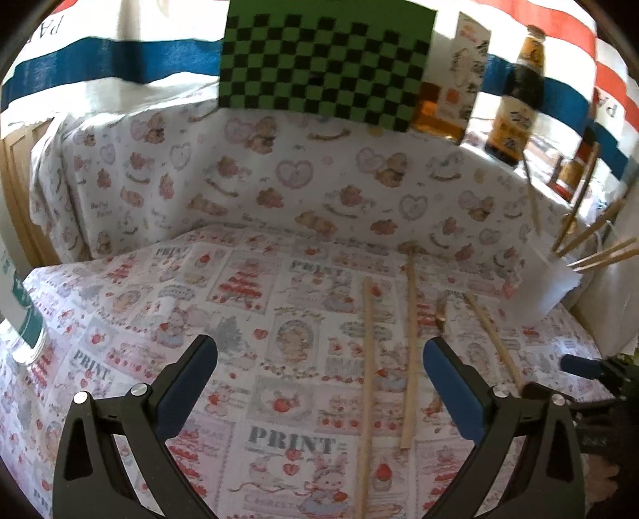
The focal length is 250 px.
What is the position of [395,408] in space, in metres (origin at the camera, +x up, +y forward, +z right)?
(-0.101, 0.149, 0.056)

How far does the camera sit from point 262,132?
20.4 centimetres

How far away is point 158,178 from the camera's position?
234 mm

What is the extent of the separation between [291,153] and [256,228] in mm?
102

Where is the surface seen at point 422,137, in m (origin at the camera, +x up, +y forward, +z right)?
(0.130, 0.205, 0.104)

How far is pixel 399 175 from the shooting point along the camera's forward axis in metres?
0.23

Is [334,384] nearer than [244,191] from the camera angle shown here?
Yes

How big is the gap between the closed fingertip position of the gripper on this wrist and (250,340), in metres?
0.07

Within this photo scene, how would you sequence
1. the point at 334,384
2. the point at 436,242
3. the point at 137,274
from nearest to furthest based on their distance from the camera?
the point at 334,384, the point at 137,274, the point at 436,242

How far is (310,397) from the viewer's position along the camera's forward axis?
5.88 inches

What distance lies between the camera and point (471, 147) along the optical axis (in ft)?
0.81

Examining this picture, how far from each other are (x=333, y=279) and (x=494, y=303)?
0.21m

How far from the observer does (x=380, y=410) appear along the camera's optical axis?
0.15m

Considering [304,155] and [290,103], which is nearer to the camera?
[290,103]

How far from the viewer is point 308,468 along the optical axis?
11.1 cm

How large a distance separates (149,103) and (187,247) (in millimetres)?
188

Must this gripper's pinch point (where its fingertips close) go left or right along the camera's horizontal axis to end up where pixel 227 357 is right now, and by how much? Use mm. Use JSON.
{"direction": "left", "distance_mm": 65}

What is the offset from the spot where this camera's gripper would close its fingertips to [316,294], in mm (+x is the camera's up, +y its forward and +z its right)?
(9, 92, -1)

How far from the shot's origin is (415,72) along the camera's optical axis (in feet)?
0.47

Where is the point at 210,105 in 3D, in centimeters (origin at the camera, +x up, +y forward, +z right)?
(16.1, 18.9, -10.7)

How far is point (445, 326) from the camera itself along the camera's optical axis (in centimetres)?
21.4

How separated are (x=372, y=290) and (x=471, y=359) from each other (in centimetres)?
12.3

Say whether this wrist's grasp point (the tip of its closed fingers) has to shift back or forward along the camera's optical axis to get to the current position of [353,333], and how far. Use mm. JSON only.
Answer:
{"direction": "forward", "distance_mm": 65}

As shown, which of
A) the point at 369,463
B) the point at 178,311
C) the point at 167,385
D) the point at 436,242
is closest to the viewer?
the point at 167,385

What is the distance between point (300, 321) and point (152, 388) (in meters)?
0.14

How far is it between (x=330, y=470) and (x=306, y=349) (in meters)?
0.09

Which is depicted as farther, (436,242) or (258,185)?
(436,242)
